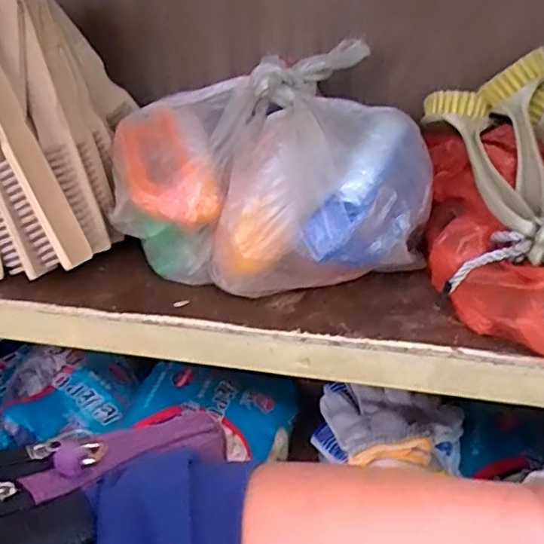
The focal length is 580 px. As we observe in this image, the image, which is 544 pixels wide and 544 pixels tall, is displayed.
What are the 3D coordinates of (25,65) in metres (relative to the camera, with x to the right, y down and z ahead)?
(-0.215, -0.180, 0.505)

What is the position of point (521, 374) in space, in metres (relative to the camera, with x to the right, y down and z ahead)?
(0.158, 0.065, 0.368)

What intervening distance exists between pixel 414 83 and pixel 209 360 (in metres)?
0.313

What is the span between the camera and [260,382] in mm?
685

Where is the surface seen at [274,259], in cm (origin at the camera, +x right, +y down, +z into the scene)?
(0.2, -0.9, 40.0)

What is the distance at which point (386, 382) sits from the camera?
397 mm

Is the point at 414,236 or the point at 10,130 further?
the point at 414,236

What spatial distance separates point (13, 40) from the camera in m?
0.480

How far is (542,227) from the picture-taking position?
34.7cm

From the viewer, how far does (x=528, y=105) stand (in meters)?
0.456

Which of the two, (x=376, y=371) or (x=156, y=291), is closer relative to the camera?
(x=376, y=371)

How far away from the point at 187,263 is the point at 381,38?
10.61 inches

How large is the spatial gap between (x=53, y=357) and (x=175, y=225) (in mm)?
357

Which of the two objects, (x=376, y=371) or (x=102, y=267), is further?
(x=102, y=267)

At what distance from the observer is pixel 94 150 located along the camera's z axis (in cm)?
49.5

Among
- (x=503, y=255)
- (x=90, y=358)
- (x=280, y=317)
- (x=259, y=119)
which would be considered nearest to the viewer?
(x=503, y=255)

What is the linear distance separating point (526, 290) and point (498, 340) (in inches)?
2.04

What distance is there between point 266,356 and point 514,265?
0.176 metres

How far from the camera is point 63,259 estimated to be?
1.468 feet

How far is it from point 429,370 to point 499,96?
0.241 metres

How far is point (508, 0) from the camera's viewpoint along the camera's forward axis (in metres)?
0.503

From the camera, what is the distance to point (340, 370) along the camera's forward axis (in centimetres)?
40.2

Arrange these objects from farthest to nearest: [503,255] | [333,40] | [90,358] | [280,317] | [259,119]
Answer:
[90,358], [333,40], [259,119], [280,317], [503,255]
